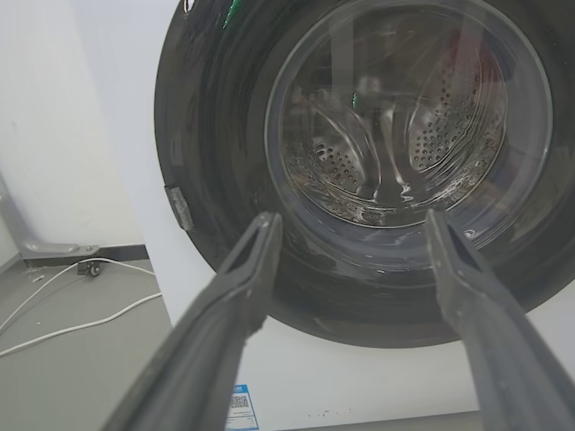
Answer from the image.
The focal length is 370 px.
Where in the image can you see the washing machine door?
(409, 111)
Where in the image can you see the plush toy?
Plush toy not visible
